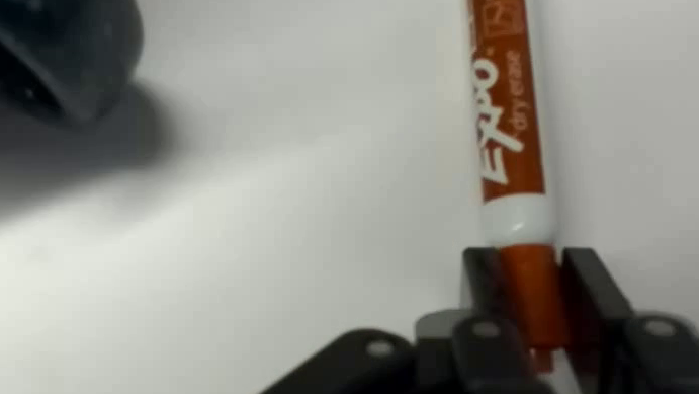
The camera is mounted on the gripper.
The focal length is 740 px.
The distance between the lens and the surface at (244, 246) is 18.3 centimetres.
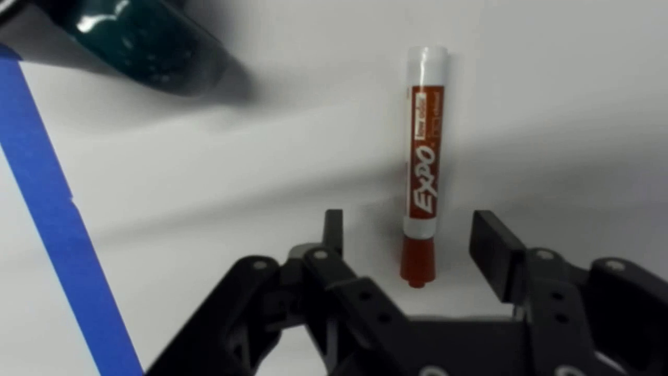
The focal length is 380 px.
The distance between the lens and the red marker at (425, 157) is 19.1 centimetres.
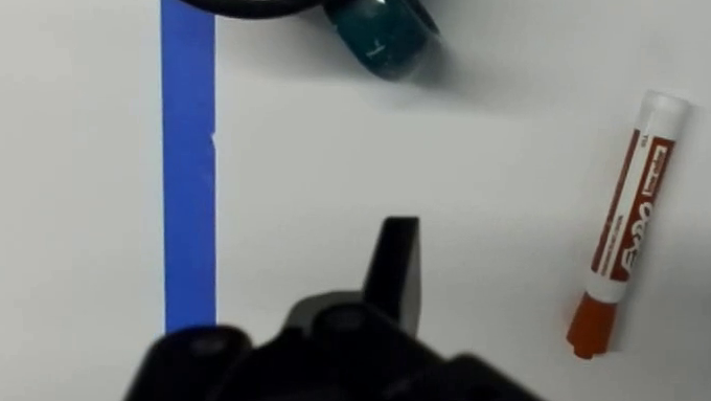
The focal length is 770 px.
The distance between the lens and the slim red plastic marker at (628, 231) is 32.3 centimetres.
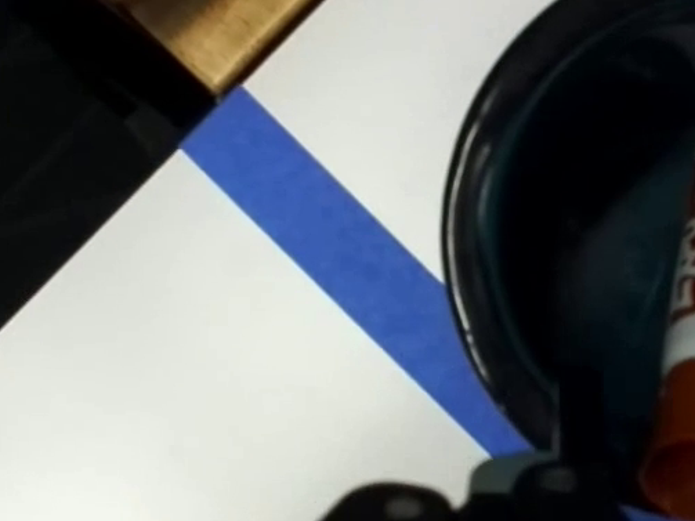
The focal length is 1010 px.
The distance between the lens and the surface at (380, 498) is 11.8 centimetres.
